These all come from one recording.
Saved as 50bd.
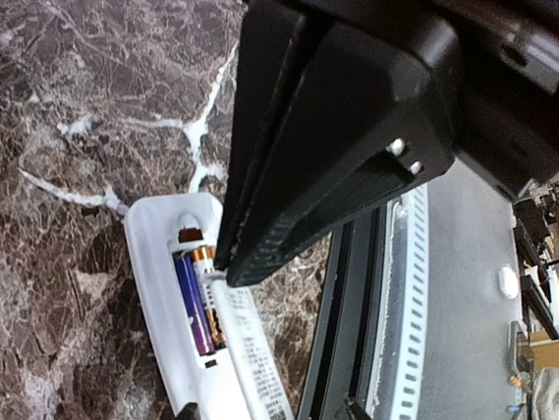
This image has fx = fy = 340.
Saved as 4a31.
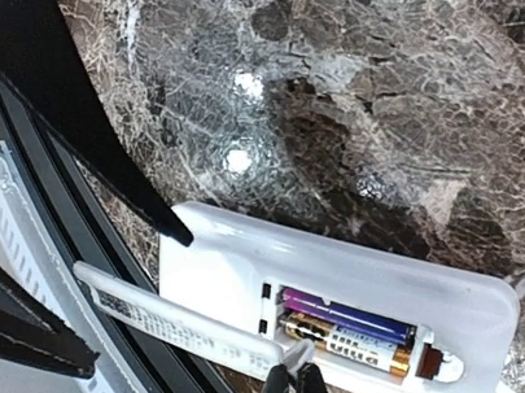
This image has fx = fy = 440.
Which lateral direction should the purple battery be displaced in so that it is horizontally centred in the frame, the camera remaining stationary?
Left.
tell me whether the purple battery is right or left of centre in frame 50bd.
Left.
